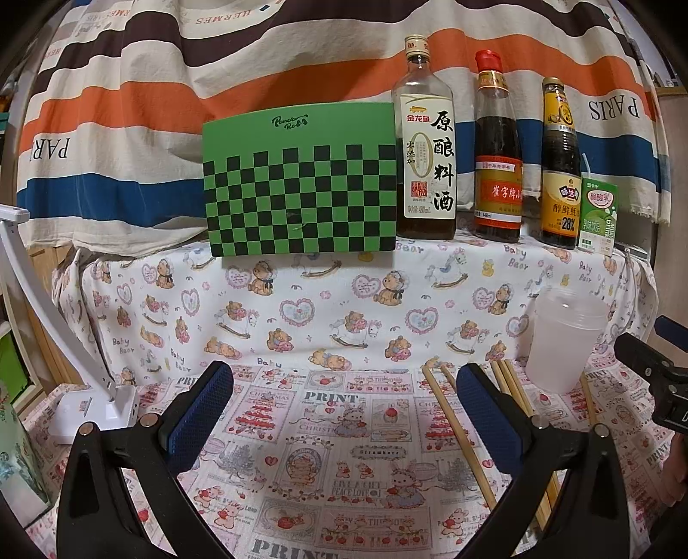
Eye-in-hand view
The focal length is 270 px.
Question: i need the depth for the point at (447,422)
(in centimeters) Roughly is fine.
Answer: about 21 centimeters

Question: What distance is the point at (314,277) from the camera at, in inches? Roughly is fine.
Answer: about 10 inches

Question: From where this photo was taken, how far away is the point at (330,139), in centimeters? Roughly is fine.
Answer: about 19 centimeters

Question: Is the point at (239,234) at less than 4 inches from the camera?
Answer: no

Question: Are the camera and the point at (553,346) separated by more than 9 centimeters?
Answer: yes

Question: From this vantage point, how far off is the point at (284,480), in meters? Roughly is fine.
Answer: about 0.15 meters

